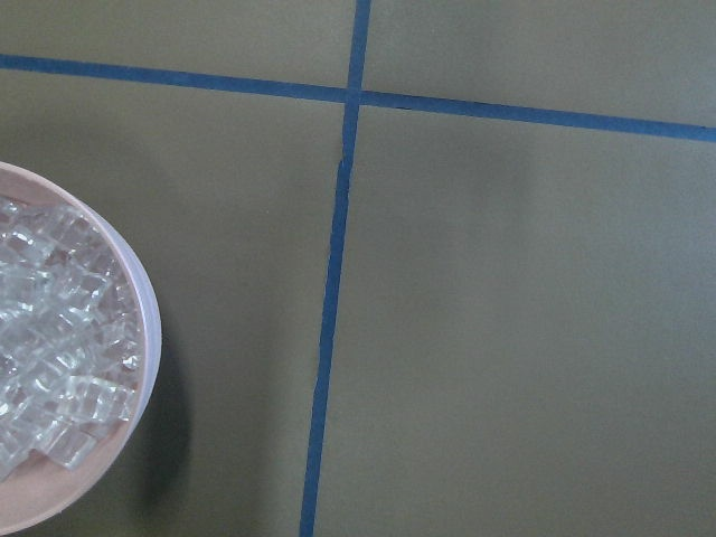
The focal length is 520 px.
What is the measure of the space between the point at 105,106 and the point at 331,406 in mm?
265

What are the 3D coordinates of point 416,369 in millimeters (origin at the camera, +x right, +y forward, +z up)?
(41, 367, -73)

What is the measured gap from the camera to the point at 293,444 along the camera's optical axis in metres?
0.368

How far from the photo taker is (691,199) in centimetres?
36.6

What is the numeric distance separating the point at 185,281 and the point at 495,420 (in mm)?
241

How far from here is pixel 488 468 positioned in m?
0.368

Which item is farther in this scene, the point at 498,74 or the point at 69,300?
the point at 498,74

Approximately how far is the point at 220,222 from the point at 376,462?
0.203m

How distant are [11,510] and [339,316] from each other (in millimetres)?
227

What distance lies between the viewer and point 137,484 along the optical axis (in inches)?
14.47

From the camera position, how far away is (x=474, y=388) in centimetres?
36.8

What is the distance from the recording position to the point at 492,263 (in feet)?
1.201

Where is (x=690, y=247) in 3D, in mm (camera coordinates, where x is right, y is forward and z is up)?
(235, 366, 14)

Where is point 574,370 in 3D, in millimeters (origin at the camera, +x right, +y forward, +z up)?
(153, 368, -74)

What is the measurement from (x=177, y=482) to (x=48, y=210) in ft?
0.669

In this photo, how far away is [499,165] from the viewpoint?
36.5 centimetres

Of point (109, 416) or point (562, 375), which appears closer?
point (109, 416)

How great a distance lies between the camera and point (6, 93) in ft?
1.194

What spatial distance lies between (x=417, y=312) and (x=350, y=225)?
78mm

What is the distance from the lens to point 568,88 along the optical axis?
36.4 centimetres

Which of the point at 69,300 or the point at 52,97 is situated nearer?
the point at 69,300
